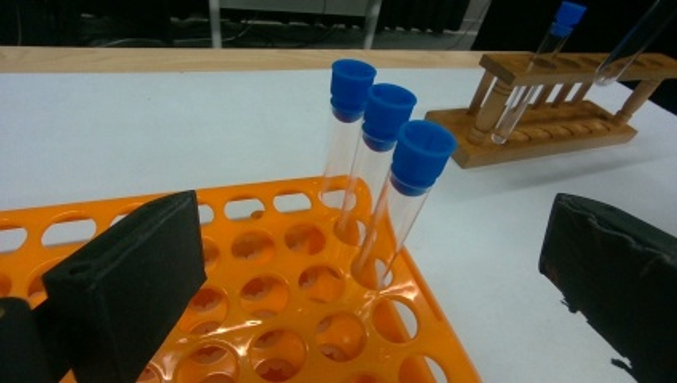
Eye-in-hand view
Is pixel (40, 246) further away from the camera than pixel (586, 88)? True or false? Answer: false
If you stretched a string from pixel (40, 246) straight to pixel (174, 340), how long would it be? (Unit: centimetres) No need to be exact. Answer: approximately 7cm
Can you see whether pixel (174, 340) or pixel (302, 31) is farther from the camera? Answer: pixel (302, 31)
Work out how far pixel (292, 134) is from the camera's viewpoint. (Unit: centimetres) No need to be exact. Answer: approximately 29cm
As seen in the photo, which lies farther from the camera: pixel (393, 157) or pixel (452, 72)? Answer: pixel (452, 72)
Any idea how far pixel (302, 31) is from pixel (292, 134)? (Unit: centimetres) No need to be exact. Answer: approximately 203cm
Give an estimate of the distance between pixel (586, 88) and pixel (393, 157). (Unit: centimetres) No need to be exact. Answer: approximately 38cm
